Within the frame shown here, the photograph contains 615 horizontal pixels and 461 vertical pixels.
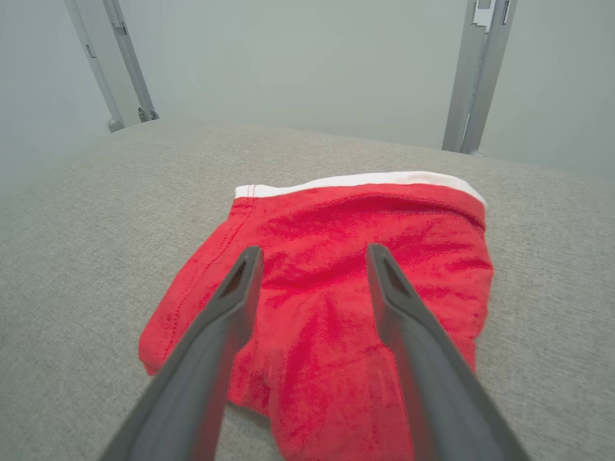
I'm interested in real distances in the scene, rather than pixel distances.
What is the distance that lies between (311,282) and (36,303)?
0.216 m

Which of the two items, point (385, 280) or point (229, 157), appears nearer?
point (385, 280)

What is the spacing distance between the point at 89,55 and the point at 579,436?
1226 mm

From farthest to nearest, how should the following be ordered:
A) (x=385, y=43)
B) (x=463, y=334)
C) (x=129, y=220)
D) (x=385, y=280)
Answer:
1. (x=385, y=43)
2. (x=129, y=220)
3. (x=463, y=334)
4. (x=385, y=280)

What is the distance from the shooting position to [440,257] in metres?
0.175

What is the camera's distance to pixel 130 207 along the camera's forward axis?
1.026ft

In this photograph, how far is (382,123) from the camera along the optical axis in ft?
2.312

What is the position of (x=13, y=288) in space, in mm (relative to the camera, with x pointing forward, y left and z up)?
(247, 239, -47)

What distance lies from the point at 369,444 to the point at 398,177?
142 mm

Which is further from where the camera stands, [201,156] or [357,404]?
[201,156]

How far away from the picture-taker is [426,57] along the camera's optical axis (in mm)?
589

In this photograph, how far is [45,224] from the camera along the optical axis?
0.309m

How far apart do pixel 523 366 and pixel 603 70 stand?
0.577 metres

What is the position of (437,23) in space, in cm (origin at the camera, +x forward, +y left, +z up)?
(55.0, -23.0, 36.5)

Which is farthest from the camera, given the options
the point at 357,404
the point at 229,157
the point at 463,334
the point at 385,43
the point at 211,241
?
the point at 385,43

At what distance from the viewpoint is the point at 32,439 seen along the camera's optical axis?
0.533 feet

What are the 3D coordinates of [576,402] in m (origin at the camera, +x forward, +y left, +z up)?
(0.145, -0.126, -0.081)

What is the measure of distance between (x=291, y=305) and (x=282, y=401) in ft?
0.160

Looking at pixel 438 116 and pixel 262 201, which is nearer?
pixel 262 201

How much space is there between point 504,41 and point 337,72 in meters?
0.315

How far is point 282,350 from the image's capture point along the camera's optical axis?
0.139 m

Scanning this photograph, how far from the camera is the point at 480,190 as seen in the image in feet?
0.953

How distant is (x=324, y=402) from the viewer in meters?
0.124
